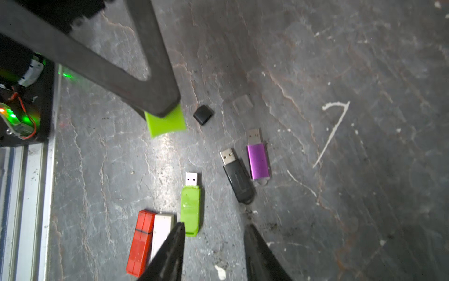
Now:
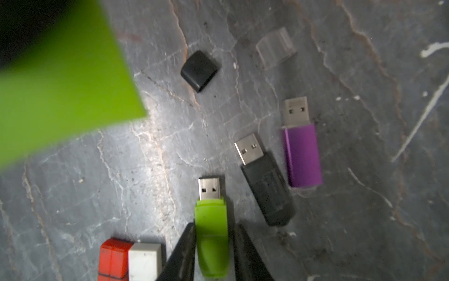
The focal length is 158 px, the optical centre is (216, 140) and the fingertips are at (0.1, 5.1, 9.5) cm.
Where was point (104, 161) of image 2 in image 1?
[147, 162]
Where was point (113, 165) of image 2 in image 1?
[151, 164]
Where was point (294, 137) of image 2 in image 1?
[252, 150]
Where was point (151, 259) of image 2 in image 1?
[168, 221]
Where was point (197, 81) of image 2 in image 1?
[201, 119]
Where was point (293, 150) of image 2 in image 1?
[252, 157]
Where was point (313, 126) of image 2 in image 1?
[263, 144]
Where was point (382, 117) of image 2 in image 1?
[304, 141]
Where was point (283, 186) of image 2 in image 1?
[247, 179]
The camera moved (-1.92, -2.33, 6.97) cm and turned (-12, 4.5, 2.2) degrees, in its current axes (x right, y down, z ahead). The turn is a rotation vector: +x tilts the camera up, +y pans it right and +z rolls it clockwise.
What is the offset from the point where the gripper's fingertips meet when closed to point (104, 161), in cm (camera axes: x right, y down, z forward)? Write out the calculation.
In image 1: (147, 162)
Lens distortion: small
Without the rotation = (147, 162) rotated by (12, -4.5, -2.2) degrees = (133, 132)
Parallax in x = 133 − 104 = 29 px
Pixels from centre = 133 − 216 = -83 px
Depth = (focal length × move right − pixels from centre × move ahead) ÷ parallax = (158 × (-1.92) − (-83) × 6.97) ÷ 29 = (-303.36 − (-578.51)) ÷ 29 = 275.15 ÷ 29 = 9.5 cm
Right of the camera = (x − centre x) × depth ÷ focal length = (104 − 216) × 9.5 ÷ 158 = -6.7 cm
Down from the camera = (y − centre y) × depth ÷ focal length = (161 − 140) × 9.5 ÷ 158 = 1.3 cm
From the fingertips = (right, down, depth) − fingertips = (-6.7, 1.3, 9.5) − (0.1, 5.1, 9.5) = (-6.8, -3.8, 0.0) cm
Between the fingers? no
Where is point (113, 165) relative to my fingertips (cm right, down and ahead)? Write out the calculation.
In image 1: (151, 164)
Lens distortion: small
Without the rotation = (151, 164) rotated by (12, -4.5, -2.2) degrees = (137, 134)
Parallax in y = 134 − 165 = -31 px
Pixels from centre = 134 − 140 = -6 px
Depth = (focal length × move down − pixels from centre × move ahead) ÷ parallax = (158 × (-2.33) − (-6) × 6.97) ÷ (-31) = (-368.14 − (-41.82)) ÷ (-31) = -326.32 ÷ (-31) = 10.5 cm
Right of the camera ≈ -6.8 cm
Down from the camera ≈ 1.5 cm
From the fingertips = (right, down, depth) − fingertips = (-6.8, 1.5, 10.5) − (0.1, 5.1, 9.5) = (-6.9, -3.6, 1.0) cm
Between the fingers? no
